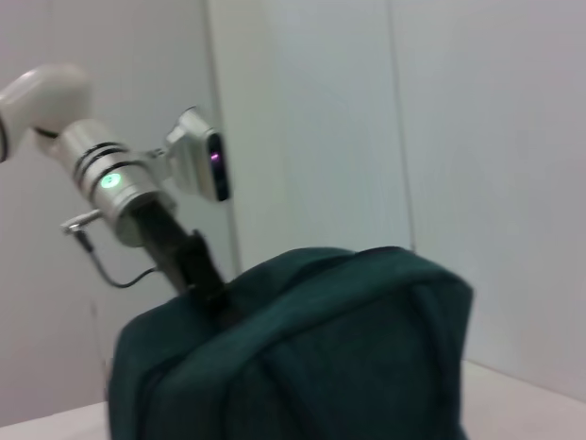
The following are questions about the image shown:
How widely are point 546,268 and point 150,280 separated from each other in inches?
43.62

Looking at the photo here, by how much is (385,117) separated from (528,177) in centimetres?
25.8

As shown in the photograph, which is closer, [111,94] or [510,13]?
[510,13]

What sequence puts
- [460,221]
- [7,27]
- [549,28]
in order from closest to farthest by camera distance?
1. [549,28]
2. [460,221]
3. [7,27]

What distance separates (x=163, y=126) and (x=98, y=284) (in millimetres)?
434

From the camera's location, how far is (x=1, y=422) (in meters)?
1.44

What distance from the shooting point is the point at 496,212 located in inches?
25.14

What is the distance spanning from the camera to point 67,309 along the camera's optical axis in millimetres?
1452

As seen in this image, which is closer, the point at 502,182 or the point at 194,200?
the point at 502,182

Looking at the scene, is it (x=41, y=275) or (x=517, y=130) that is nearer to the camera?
(x=517, y=130)

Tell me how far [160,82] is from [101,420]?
961mm

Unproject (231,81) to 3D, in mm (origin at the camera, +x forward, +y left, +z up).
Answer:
(1365, 146, 329)

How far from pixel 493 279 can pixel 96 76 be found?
44.43 inches

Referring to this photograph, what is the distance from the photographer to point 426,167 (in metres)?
0.74

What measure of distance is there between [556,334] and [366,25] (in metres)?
0.48

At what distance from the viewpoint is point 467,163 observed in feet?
2.19

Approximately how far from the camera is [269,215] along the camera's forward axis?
4.171 feet

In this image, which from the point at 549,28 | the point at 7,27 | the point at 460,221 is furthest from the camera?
the point at 7,27

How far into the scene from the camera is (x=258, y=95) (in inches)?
47.89

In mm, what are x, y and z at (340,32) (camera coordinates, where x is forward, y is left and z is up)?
(871, -72, 284)

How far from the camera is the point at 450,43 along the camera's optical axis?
665mm

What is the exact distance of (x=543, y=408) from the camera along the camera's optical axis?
564 mm

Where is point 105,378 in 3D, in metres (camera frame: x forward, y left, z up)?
(1.487, 0.483, -0.408)
